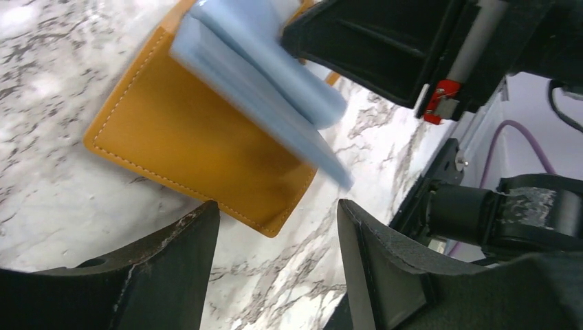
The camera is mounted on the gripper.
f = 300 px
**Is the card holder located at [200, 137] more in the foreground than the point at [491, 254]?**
yes

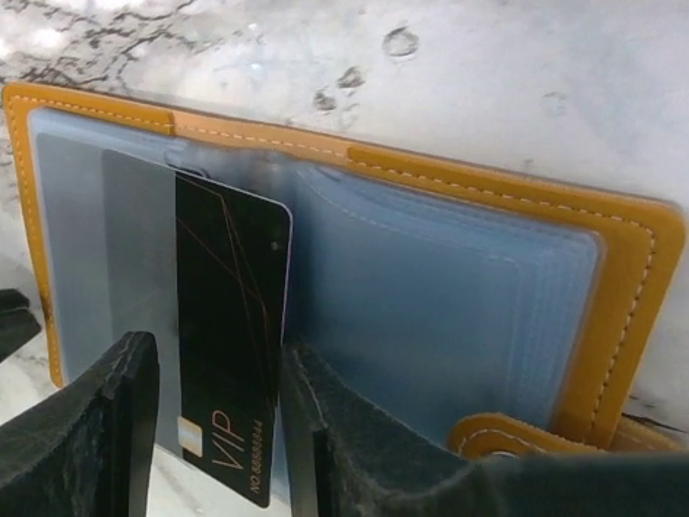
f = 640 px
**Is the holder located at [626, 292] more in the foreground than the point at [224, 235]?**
yes

